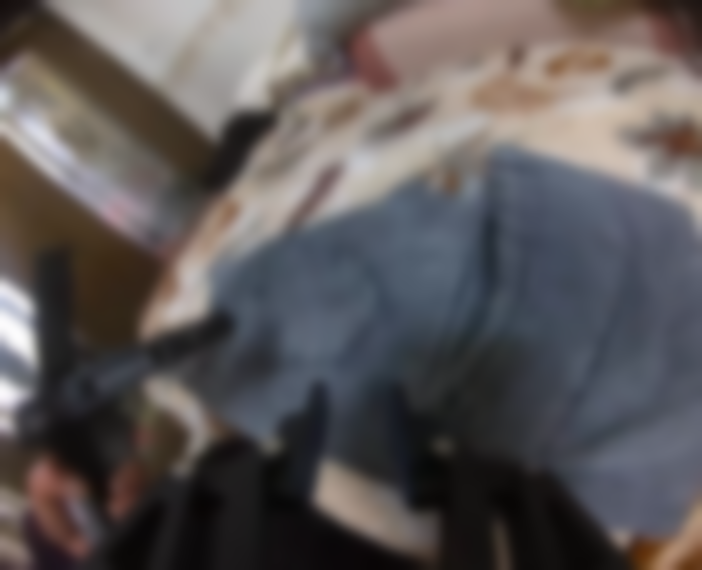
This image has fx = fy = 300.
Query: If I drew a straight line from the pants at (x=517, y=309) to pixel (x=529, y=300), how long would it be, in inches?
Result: 0.3 inches
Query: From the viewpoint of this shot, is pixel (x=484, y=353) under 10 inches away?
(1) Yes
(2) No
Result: (1)
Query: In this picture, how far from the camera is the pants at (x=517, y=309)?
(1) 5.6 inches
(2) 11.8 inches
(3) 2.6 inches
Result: (1)
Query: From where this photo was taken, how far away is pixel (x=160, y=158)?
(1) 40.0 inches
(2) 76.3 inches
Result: (1)
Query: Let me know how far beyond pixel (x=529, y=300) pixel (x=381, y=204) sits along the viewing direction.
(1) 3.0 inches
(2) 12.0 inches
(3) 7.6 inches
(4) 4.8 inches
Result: (4)
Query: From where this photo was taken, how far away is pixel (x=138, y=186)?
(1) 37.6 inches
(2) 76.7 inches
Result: (1)
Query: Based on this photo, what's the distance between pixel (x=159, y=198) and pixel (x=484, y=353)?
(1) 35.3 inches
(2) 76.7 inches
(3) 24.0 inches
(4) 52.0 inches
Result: (4)
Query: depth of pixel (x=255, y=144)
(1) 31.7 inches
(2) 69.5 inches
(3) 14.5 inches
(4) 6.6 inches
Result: (1)
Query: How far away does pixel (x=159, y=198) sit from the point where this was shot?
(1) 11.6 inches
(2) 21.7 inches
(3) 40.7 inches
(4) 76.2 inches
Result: (3)
